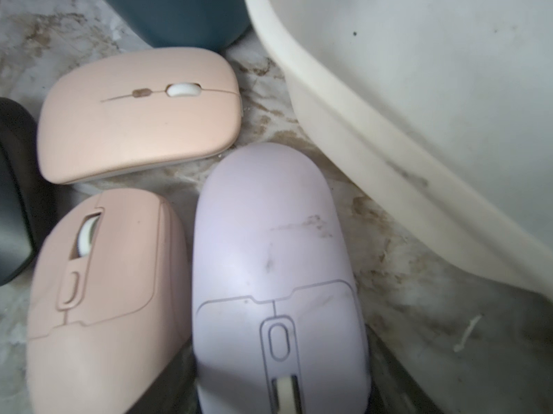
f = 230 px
(1) What's the depth of pixel (45,290) in this frame in inches?
Solution: 3.6 inches
(2) How far is pixel (448,12) from where the picture was taken in inches?
Solution: 4.7 inches
(3) camera to pixel (467,376) distance pls
(in inches)
Solution: 3.7 inches
(4) Judging from the image, how far is pixel (467,376) from pixel (448,12) in inches?
Solution: 6.4 inches
